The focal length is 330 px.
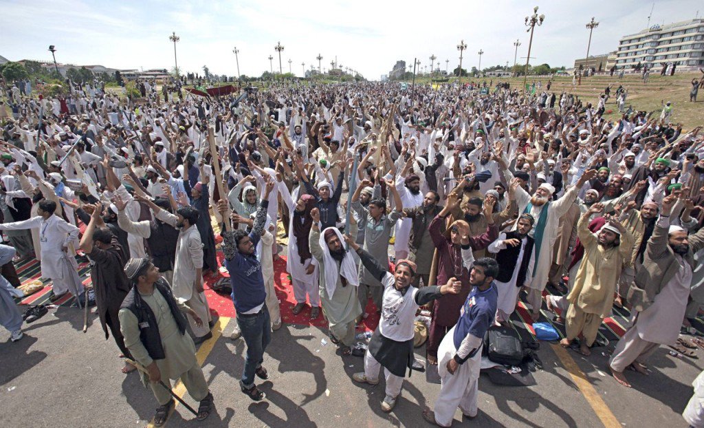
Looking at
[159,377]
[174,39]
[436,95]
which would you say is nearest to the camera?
[159,377]

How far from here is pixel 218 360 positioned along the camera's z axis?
413 cm

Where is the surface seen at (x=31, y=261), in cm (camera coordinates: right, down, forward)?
(-633, 94, 661)

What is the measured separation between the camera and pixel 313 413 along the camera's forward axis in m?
3.43

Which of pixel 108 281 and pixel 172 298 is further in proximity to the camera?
pixel 108 281

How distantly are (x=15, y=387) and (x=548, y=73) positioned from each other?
70739 mm

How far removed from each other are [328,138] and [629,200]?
7.86 metres

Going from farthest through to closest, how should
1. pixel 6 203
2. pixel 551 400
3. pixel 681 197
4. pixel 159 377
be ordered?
pixel 6 203, pixel 681 197, pixel 551 400, pixel 159 377

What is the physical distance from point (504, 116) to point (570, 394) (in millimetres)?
15792

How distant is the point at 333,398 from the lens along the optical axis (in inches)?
142

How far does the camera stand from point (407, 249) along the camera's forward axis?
5.07 metres

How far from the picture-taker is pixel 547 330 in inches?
177

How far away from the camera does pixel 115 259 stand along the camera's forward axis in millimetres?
3658

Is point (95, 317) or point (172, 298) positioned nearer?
point (172, 298)

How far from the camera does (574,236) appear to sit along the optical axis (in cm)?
548

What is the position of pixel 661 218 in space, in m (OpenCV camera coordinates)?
(3.31, 0.05, 3.59)

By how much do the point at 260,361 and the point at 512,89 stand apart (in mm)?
43706

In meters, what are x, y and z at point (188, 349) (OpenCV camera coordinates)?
(-1.56, 1.29, 3.19)

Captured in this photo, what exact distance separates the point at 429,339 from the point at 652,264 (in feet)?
8.55

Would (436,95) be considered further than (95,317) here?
Yes

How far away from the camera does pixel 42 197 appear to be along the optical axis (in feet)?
18.6

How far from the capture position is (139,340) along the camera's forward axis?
284 cm

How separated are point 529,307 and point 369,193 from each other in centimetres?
305
